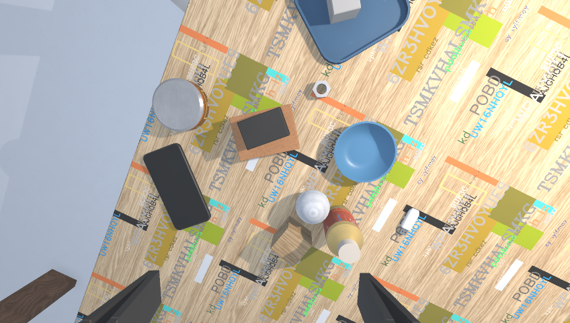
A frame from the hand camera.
1. how much distance between gripper fingers and the bottle
Tell me briefly.
Approximately 29.7 cm.
2. The nut: lateral and vertical shift needed to align the TCP? Tell me briefly.
About 8.0 cm to the right and 10.5 cm up.
3. How far must I push the gripper forward so the fingertips line up with the can? Tell me briefly.
Still 33.7 cm.
4. lateral delta fingertips to the can
Tell me briefly.
15.2 cm to the left.
5. Should the hand be moved left or right to match up with the ball? Tell me briefly.
The ball? right.
6. Wrist camera view: which way, up or down, to aim the gripper at the block at pixel (263, 128)? Tell me briefly.
Should be up.
7. fingertips to the bowl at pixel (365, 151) under 60 cm?
yes
